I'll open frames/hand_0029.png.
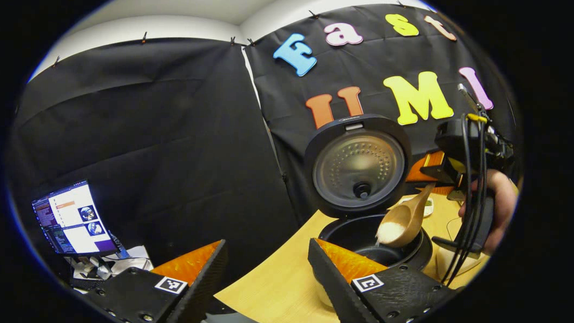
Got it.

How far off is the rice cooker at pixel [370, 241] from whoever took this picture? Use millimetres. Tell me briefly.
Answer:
About 340 millimeters from the camera.
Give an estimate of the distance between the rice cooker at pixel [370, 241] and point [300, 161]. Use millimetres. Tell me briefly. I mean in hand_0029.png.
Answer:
About 733 millimeters.
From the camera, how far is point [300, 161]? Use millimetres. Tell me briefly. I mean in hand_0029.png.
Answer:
Depth: 1029 millimeters.
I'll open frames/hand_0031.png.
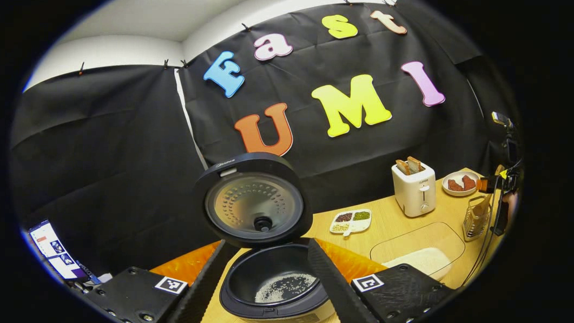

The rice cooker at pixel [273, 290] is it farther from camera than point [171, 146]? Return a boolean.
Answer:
false
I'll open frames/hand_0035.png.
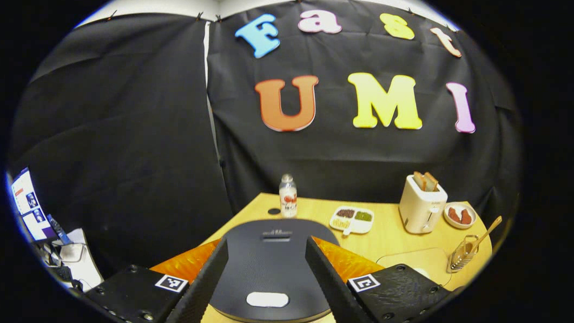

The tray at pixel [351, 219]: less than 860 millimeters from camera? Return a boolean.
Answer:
true
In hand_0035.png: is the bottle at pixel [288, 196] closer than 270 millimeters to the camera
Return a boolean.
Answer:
false
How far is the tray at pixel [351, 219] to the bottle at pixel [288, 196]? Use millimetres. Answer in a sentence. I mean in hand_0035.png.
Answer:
The distance is about 239 millimeters.
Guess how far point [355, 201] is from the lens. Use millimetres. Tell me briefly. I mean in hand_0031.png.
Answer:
Somewhere near 759 millimeters.
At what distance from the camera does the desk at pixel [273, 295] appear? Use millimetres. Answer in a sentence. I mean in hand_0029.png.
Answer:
I'd say 273 millimeters.
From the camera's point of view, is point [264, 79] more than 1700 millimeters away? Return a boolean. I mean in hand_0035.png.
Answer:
false
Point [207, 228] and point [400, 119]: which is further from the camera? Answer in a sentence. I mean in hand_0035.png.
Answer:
Point [207, 228] sits farther back.
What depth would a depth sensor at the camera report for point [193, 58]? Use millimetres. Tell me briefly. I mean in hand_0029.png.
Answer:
Roughly 716 millimeters.
